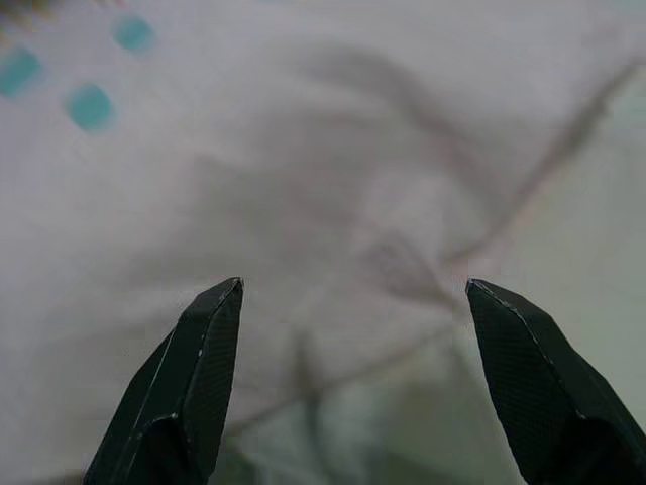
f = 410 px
Q: Estimate how far from the lens the spot at (x=204, y=402) is. No need to be exact.
A: 77 millimeters
Q: the spot at (x=149, y=430) vs the spot at (x=263, y=282), which is further away
A: the spot at (x=263, y=282)
Q: For this image, determine the depth of the spot at (x=491, y=230). No need to be exact.
A: 202 millimeters
